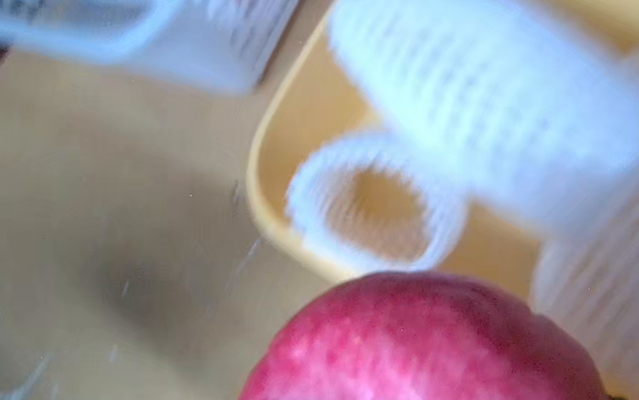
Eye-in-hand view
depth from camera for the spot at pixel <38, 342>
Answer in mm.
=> Around 376 millimetres
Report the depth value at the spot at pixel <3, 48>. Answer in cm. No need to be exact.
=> Around 64 centimetres
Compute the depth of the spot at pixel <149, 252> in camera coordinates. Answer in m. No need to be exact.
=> Around 0.35 metres
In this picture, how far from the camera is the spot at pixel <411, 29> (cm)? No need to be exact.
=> Around 16 centimetres
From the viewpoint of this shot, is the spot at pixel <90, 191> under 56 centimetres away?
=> Yep
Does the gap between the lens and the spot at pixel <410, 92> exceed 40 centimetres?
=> Nope
